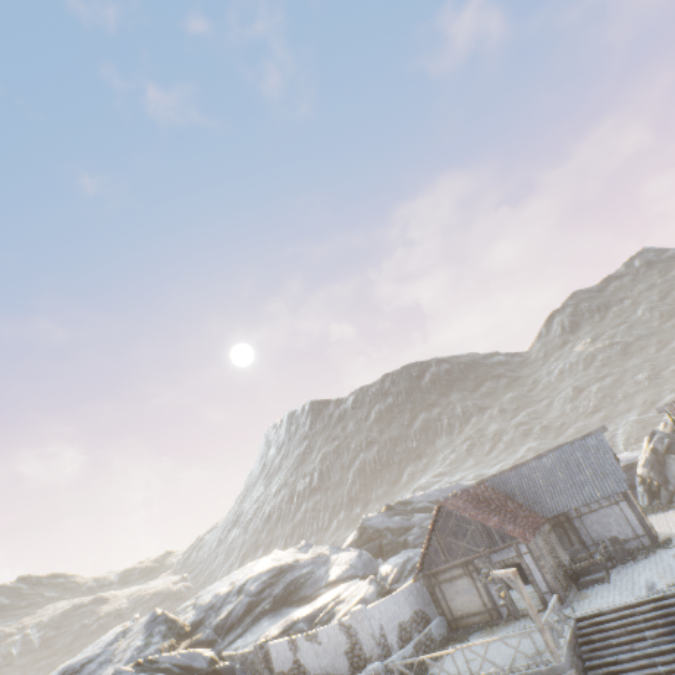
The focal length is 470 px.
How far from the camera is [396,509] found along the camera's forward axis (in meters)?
44.1

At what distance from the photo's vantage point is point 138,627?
29.0m

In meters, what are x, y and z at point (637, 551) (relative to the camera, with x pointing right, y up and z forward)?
(14.76, -10.70, 23.32)

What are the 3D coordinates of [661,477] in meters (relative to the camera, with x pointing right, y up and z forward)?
(21.30, -9.48, 31.58)

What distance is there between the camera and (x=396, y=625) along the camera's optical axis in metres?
21.0

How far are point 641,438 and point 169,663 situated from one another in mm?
61279

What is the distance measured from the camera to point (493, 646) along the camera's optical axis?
61.9 ft

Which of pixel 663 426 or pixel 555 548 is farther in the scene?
pixel 663 426

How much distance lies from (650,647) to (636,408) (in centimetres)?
6624

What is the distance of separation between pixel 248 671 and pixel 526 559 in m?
15.2

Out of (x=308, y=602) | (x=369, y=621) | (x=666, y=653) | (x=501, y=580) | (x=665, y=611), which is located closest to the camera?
(x=666, y=653)

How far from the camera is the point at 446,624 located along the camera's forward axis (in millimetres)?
22517

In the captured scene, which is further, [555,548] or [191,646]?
[191,646]

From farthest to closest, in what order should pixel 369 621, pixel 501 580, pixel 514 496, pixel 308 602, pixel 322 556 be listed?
1. pixel 322 556
2. pixel 308 602
3. pixel 514 496
4. pixel 501 580
5. pixel 369 621

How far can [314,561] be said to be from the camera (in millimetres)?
36475

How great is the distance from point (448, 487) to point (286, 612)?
2090cm

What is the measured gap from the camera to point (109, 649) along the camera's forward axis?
2778cm

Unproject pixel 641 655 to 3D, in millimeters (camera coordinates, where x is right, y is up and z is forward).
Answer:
(10371, -10963, 15942)

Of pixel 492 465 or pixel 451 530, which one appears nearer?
pixel 451 530

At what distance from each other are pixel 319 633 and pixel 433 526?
7342 mm

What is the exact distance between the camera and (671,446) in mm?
31865

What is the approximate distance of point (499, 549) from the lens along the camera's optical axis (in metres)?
21.9

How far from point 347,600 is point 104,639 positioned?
17.2 meters
